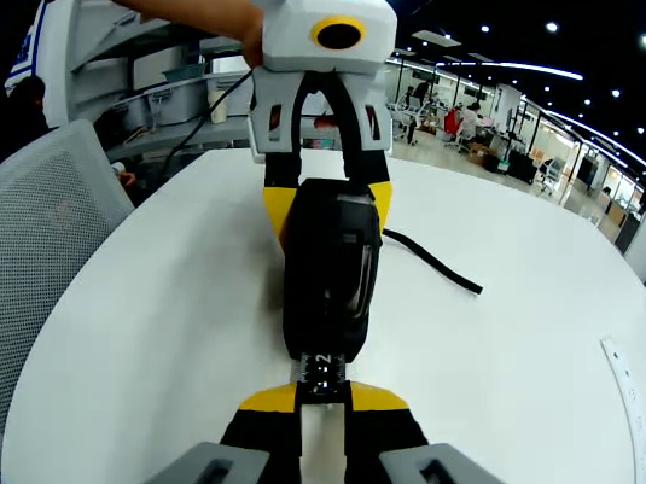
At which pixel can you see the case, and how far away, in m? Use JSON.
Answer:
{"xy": [330, 268], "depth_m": 0.124}

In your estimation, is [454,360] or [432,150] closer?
[454,360]

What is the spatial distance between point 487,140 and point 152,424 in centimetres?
536.9

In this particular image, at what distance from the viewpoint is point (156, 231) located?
0.231 meters

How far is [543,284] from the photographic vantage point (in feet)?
0.694

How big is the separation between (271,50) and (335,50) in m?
0.036

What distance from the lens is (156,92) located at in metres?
0.923

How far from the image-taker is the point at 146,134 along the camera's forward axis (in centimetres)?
99.2

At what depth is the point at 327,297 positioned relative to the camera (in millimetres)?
124

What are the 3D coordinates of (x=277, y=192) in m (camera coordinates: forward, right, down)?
(0.154, -0.028, -0.031)

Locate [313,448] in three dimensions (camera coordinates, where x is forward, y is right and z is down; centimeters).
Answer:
(9.5, -0.5, 10.0)

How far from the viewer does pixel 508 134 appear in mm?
3636

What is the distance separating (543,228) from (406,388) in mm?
432

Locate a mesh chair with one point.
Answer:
(22, 279)

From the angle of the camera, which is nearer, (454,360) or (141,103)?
(454,360)

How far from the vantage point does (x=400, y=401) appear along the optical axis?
3.03 inches

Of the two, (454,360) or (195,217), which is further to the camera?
(195,217)

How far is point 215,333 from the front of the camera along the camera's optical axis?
14.5 centimetres
